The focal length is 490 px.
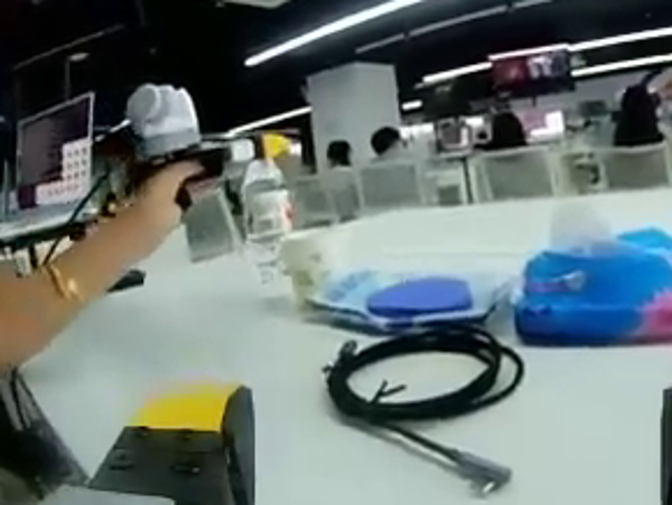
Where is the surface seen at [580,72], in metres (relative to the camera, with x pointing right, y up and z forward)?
(2.529, 1.856, 4.433)

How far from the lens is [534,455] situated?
0.721 feet

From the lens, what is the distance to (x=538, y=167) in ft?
8.974

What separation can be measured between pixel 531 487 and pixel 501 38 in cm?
540.9

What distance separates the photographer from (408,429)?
10.05 inches

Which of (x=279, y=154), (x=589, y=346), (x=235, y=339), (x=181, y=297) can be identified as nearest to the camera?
(x=589, y=346)

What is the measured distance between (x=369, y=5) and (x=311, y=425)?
16.139ft

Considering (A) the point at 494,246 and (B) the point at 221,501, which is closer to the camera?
(B) the point at 221,501

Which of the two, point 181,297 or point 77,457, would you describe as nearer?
point 77,457

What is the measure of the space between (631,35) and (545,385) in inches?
209.30

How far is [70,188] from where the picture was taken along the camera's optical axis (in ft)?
3.222

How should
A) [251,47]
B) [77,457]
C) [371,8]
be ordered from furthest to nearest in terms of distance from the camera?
[251,47]
[371,8]
[77,457]

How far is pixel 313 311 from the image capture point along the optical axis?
0.553 m

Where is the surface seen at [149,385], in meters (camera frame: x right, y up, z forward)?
(-0.164, -0.118, 0.396)

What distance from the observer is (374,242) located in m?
1.040

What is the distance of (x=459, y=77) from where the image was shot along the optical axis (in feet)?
16.190

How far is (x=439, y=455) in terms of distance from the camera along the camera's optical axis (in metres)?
0.243

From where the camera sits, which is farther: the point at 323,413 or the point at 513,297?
the point at 513,297

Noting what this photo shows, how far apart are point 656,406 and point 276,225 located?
0.472 meters

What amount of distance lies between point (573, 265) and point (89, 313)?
67.1cm

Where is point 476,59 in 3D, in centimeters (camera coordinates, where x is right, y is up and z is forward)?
(149.3, 210.2, 489.8)

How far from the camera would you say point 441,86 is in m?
5.059

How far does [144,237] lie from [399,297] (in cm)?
27.3
